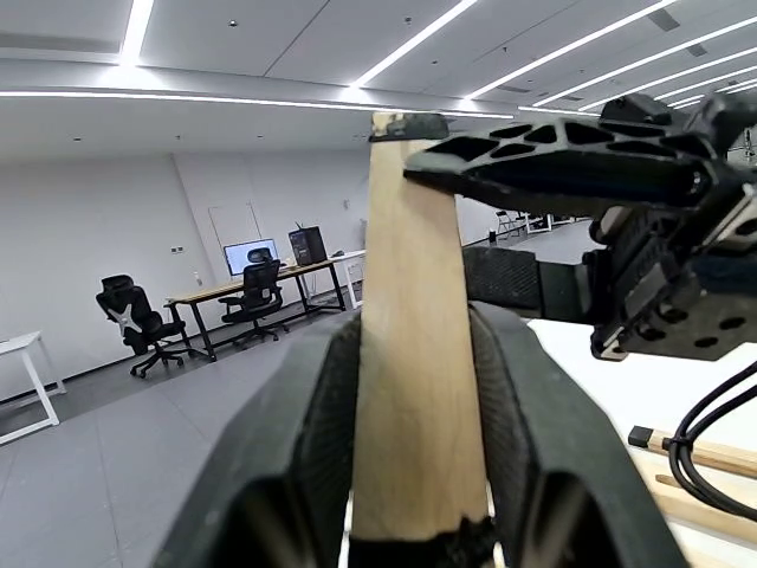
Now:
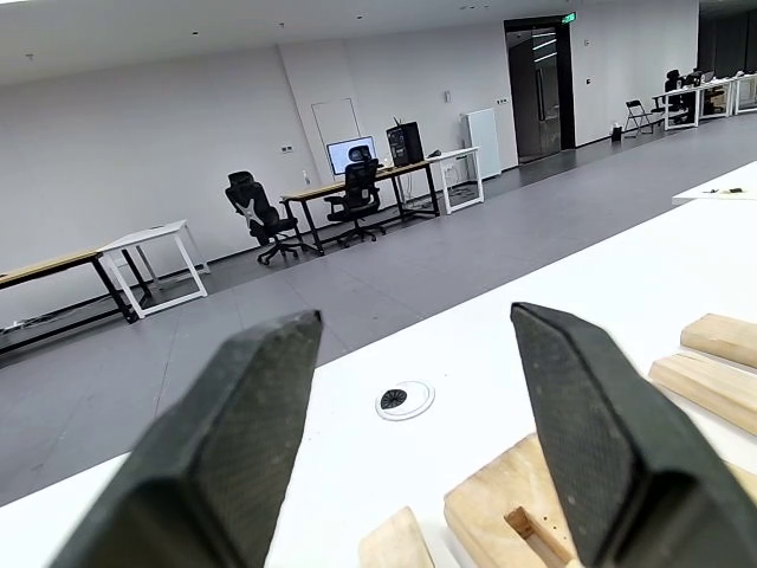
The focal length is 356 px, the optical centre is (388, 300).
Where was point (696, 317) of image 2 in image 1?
hidden
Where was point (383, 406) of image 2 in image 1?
out of view
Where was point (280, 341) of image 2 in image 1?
on the gripper
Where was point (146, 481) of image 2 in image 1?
on the gripper
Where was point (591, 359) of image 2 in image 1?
on the gripper
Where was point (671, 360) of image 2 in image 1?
hidden
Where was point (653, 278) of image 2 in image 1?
hidden
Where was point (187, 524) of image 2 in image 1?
on the gripper
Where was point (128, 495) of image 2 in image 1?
on the gripper
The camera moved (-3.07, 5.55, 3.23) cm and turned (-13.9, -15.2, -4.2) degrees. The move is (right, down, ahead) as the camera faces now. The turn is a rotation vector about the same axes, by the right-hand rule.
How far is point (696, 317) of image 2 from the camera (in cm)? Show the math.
In image 1: hidden, so can't triangulate
Depth by eye ≈ 36.1 cm
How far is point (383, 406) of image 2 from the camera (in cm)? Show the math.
In image 1: out of view, so can't triangulate
Depth by eye ≈ 35.7 cm
